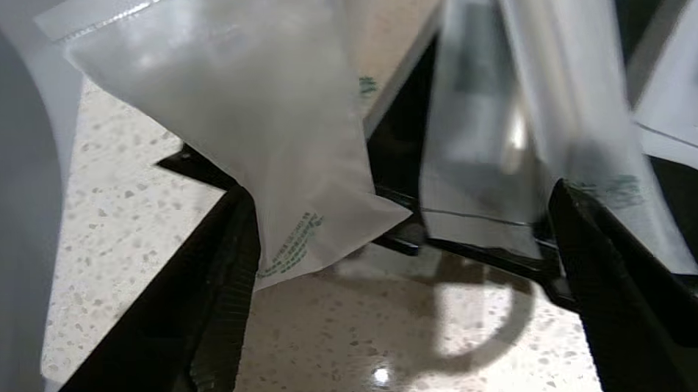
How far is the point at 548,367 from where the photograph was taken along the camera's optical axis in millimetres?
199

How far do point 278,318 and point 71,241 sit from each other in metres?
0.099

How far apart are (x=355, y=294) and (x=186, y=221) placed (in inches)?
3.12

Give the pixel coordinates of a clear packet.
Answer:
(511,136)

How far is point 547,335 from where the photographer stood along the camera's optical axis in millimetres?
196

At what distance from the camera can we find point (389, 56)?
0.535 feet

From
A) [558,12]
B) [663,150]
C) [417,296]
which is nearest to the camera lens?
[558,12]

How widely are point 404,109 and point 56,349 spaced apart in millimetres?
204

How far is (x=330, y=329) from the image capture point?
0.211m

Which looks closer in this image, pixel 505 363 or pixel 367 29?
pixel 367 29

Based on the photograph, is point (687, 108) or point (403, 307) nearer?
point (687, 108)

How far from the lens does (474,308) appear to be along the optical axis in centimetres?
19.8

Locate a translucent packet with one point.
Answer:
(253, 99)

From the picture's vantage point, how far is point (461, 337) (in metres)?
0.202

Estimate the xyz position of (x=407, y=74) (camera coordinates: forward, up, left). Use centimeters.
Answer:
(16.4, 4.1, -2.0)

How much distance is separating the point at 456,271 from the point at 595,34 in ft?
0.338

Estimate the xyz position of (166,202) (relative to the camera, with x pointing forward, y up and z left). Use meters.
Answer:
(0.209, -0.003, 0.078)

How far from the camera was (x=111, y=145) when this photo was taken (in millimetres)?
207

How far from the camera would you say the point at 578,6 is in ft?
0.420
